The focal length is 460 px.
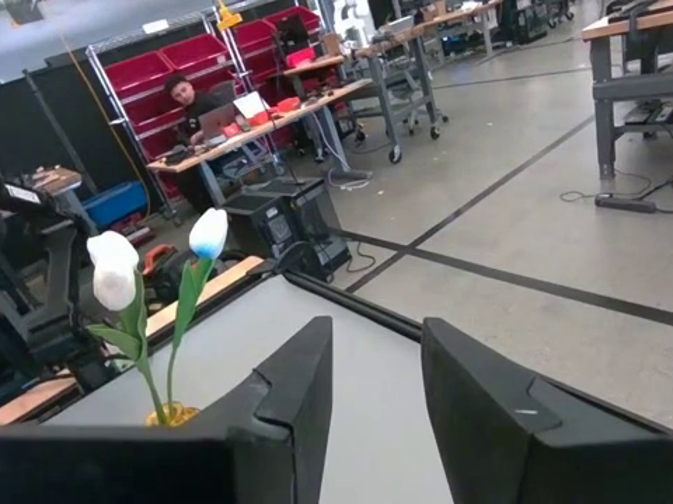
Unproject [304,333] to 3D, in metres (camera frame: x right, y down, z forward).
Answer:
(-0.006, 0.016, 0.091)

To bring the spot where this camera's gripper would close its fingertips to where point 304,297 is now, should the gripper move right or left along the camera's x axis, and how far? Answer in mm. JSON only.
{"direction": "left", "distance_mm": 66}

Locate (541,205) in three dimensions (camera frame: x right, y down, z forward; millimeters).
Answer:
(1162, -265, 2555)

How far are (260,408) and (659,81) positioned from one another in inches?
108.87

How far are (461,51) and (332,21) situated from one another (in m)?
4.011

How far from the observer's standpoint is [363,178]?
3836 millimetres

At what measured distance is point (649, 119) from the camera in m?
2.411

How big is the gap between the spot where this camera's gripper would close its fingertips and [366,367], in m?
0.511

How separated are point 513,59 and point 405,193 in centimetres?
379.9

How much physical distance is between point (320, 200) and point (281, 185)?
0.903ft

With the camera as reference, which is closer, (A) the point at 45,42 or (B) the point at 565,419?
(B) the point at 565,419

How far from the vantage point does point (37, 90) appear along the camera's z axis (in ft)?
11.950

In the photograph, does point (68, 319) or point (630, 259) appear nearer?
point (68, 319)

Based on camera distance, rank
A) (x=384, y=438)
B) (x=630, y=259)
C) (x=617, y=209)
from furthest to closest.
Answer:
(x=617, y=209) → (x=630, y=259) → (x=384, y=438)

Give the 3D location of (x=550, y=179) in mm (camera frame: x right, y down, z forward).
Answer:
(1315, -443, 2777)

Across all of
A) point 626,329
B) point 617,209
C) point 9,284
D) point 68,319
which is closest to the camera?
point 68,319

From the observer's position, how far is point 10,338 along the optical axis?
2479 millimetres

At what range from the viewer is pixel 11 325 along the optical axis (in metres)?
2.484

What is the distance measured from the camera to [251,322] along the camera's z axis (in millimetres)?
775

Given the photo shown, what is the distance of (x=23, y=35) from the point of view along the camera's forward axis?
3.756 m

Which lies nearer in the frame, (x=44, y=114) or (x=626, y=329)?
(x=626, y=329)

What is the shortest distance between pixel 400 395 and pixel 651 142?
300.7 centimetres

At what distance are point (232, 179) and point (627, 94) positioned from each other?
8.915 feet

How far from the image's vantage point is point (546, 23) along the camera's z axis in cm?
636.6

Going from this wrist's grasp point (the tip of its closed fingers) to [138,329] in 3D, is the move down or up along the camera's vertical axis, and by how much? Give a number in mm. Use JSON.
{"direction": "down", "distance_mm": 46}

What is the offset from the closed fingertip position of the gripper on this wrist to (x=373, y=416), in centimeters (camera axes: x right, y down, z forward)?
(3.2, 17.2, 41.4)

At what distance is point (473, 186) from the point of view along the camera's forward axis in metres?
3.058
